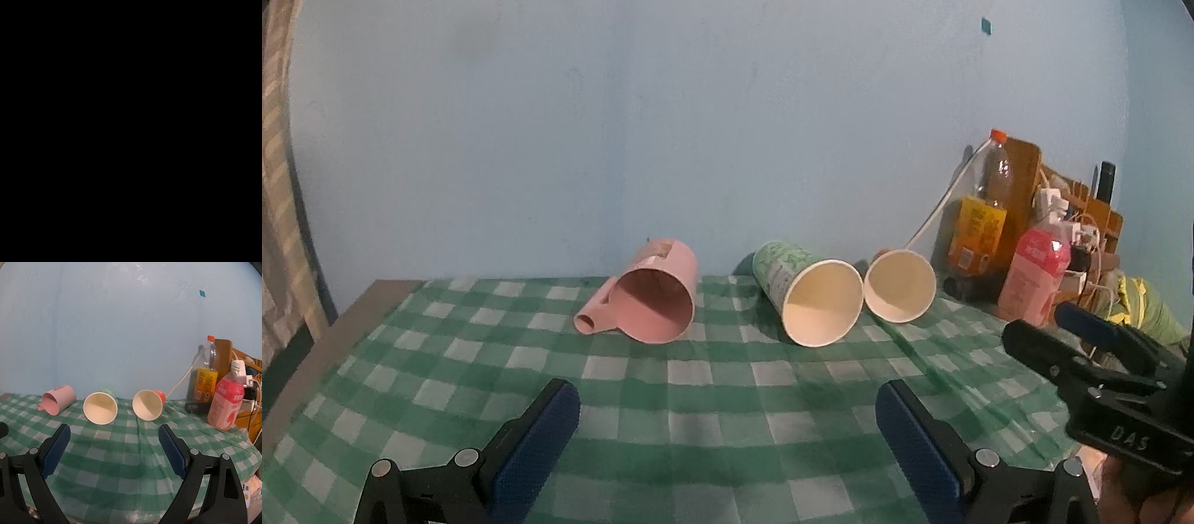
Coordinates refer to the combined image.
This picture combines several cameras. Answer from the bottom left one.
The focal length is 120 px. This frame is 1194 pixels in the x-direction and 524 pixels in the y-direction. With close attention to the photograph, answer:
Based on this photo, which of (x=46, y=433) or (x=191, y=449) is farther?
(x=46, y=433)

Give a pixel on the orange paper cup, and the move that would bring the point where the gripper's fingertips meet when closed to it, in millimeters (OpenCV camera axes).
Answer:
(149, 404), offset (73, -1, 256)

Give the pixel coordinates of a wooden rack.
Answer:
[223,354]

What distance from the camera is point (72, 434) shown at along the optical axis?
0.839ft

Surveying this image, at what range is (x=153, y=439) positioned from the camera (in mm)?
271

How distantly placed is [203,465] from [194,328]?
49.3 centimetres

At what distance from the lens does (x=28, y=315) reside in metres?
0.30

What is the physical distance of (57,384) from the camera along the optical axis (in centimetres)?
42.5

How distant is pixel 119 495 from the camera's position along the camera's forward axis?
0.14m

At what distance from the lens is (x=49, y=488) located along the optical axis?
0.12 meters

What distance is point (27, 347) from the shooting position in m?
0.35

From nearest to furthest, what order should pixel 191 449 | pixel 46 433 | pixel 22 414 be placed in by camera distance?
pixel 191 449, pixel 46 433, pixel 22 414

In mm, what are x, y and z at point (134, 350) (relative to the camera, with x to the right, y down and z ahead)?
(14, -146, 412)

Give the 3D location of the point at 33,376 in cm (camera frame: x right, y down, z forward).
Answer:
(-40.3, -7.3, 39.9)

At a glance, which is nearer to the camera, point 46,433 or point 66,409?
point 46,433

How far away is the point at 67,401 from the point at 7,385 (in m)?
0.43

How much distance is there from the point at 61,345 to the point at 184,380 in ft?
1.60

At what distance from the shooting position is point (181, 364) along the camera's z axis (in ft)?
1.46

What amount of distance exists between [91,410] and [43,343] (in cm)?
32.9
